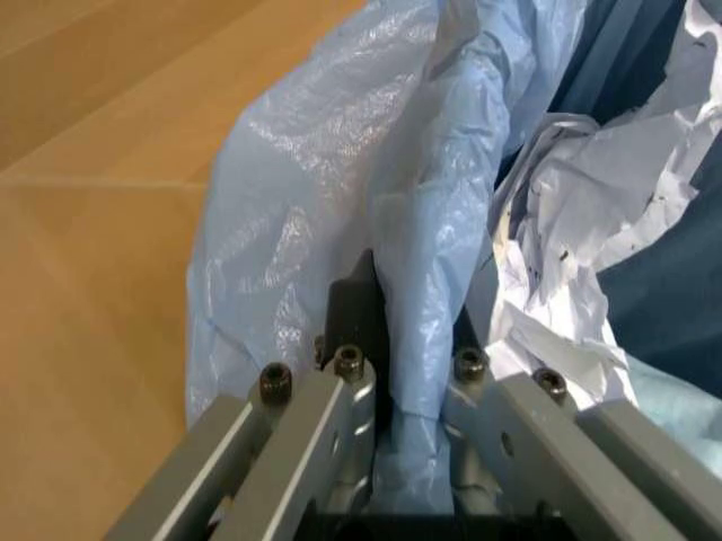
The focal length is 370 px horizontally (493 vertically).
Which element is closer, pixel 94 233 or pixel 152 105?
pixel 94 233

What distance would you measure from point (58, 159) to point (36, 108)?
0.075 m

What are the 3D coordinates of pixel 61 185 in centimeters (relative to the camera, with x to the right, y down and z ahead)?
(-35.6, -7.9, 43.7)

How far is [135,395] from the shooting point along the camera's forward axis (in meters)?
0.364

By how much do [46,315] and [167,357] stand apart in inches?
5.11

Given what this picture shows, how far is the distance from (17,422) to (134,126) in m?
0.291

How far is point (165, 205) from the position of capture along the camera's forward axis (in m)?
0.448

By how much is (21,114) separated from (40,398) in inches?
11.66

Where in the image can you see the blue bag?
[327, 225]

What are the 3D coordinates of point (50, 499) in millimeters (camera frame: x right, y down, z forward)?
(-271, 150, 322)

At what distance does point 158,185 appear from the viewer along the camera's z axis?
0.458 metres

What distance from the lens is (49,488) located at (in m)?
0.325

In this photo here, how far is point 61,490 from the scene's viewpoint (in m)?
0.326

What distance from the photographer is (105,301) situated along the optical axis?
0.394m

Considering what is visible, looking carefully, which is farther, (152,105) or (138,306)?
(152,105)

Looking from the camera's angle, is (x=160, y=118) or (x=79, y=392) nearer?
(x=79, y=392)

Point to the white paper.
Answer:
(575, 214)

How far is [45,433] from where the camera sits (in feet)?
1.116

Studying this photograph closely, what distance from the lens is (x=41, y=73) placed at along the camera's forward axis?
1.623ft
